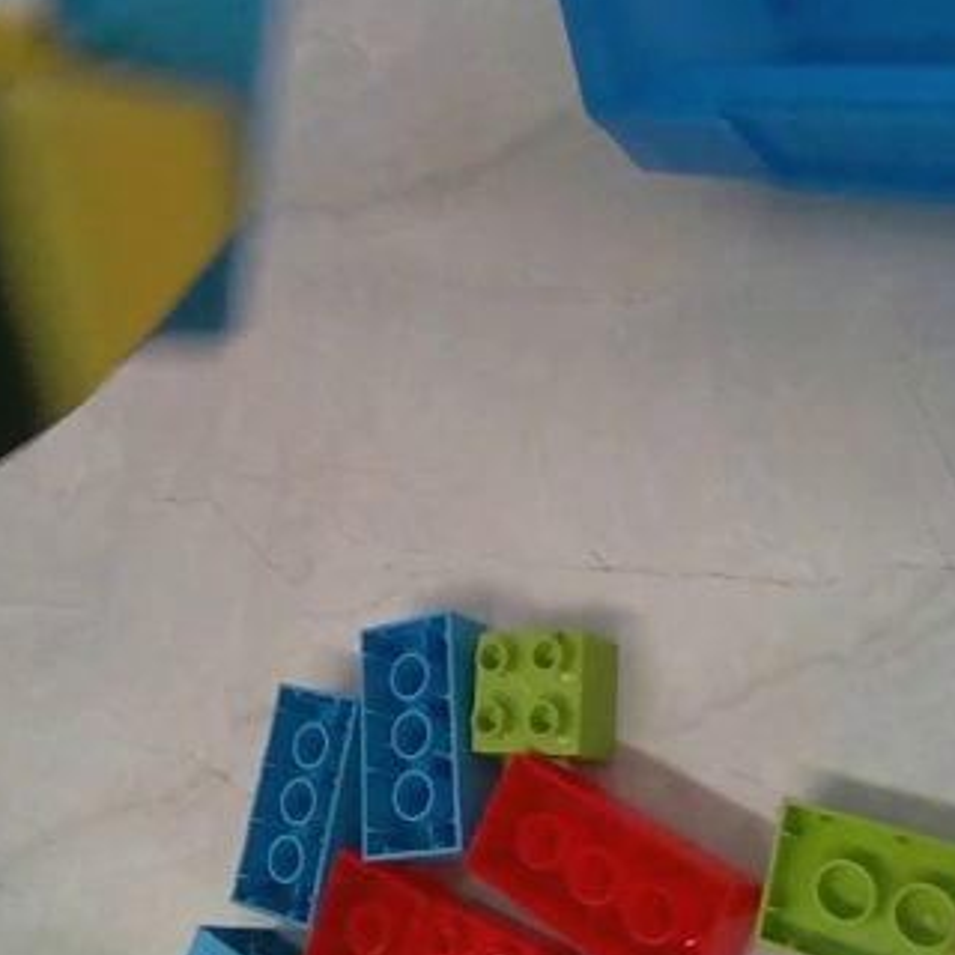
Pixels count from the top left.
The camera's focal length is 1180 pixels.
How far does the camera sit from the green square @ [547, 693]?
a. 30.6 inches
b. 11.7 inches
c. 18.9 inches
b
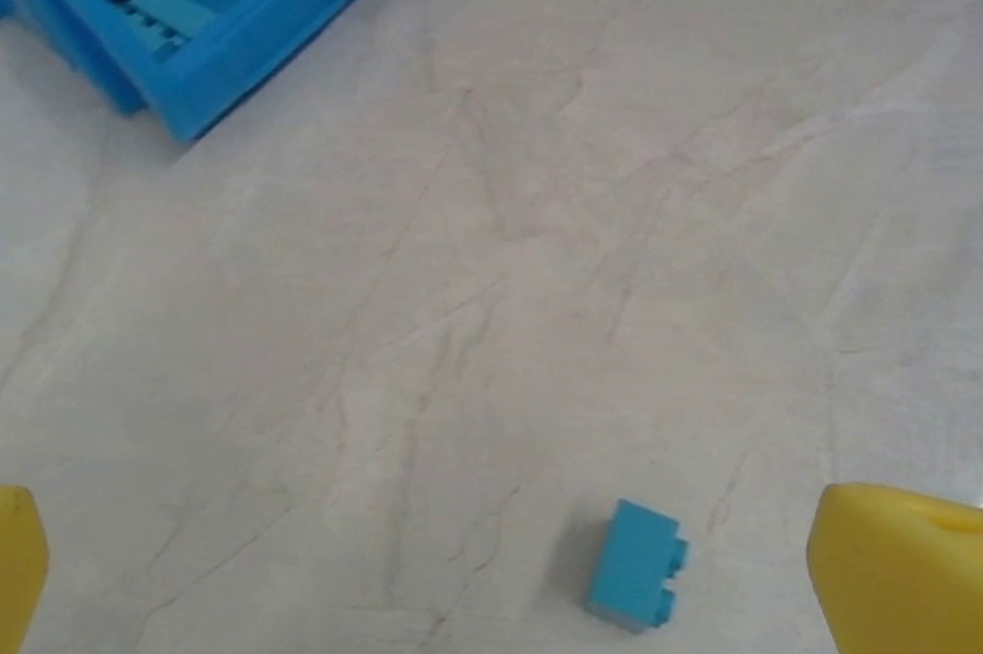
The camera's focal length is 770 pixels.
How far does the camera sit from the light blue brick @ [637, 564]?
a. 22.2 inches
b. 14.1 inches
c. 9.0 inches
c
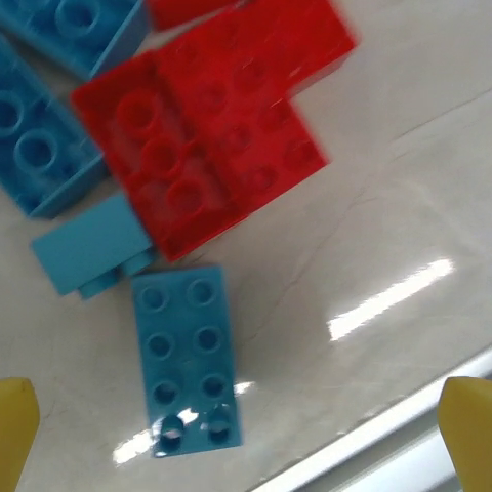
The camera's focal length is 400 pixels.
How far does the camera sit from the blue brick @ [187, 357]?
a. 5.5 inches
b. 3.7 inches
a
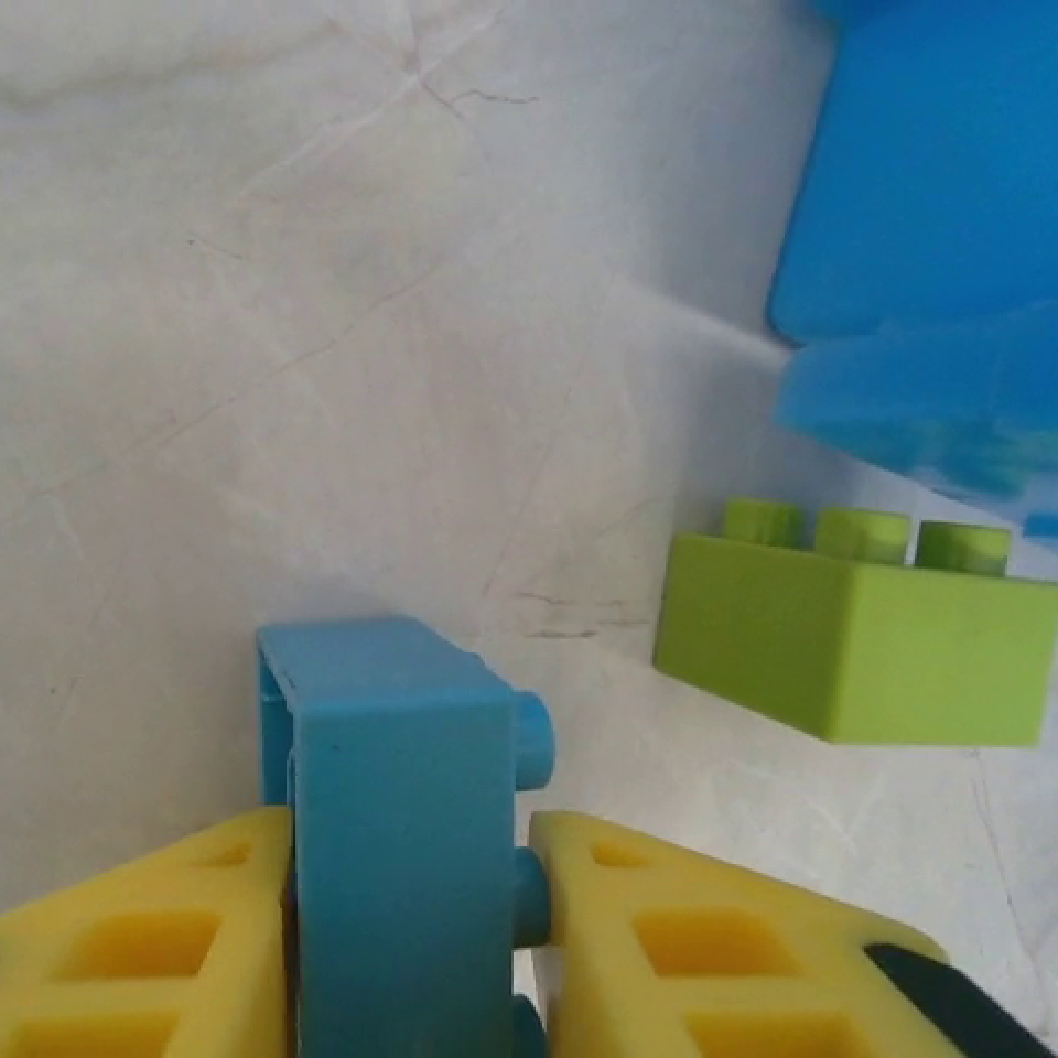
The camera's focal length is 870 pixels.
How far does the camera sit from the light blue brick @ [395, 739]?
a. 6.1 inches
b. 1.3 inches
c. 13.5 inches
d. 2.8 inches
d
